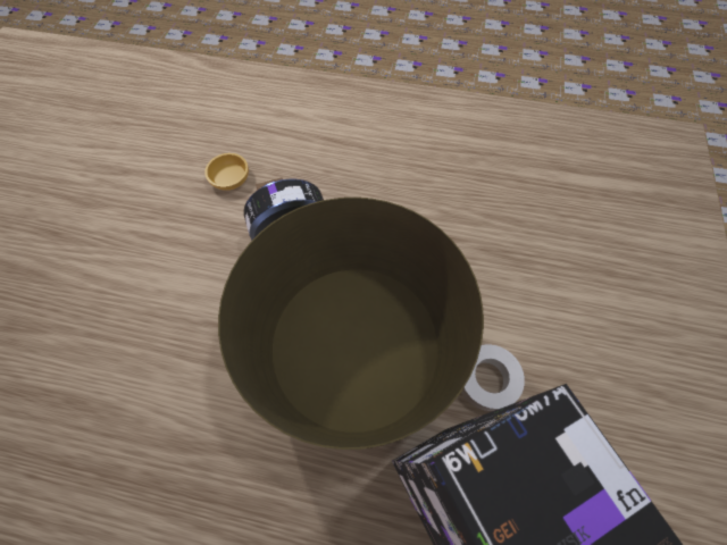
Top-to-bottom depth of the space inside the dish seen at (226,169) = 13 millimeters
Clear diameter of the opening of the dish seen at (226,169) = 47 millimeters
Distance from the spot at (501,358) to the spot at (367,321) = 135 millimeters
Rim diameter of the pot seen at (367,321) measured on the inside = 197 millimeters
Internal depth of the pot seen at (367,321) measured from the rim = 110 millimeters
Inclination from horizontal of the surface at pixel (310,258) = 78 deg
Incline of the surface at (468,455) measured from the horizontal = 0 deg
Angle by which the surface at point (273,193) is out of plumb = 82 deg
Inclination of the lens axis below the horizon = 65 deg
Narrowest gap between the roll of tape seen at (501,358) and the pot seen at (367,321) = 15 millimeters
